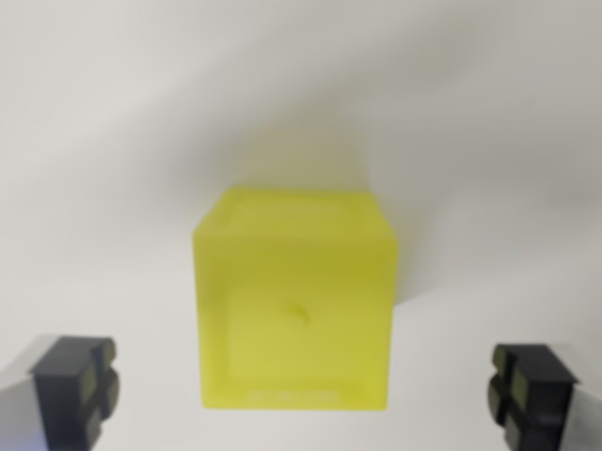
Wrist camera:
When you look at this picture and think about how far things are from the camera, which would you say is nearer, the spot at pixel (108, 92) or the spot at pixel (364, 334)?

spot at pixel (364, 334)

How much distance lies between the spot at pixel (144, 176) and the spot at pixel (364, 334), point to point? (in inches)

4

So how far away from us is the spot at pixel (268, 70) in this picture? (in inches)

6

